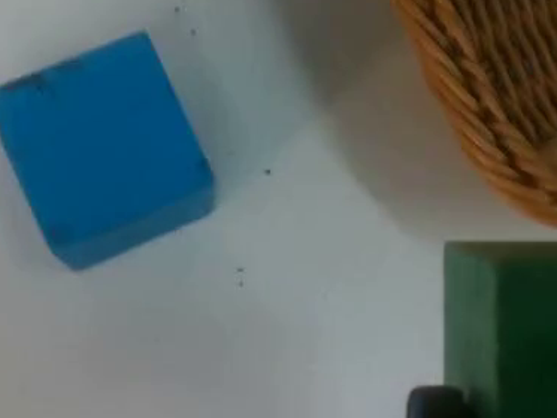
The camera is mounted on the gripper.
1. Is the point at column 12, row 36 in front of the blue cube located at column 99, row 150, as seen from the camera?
No.
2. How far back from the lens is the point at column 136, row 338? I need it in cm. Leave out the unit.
29.9
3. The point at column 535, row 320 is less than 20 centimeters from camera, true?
Yes.
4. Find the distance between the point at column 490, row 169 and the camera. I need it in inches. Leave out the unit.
9.9
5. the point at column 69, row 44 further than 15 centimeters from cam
Yes.
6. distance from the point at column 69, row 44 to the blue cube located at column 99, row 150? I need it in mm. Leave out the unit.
72
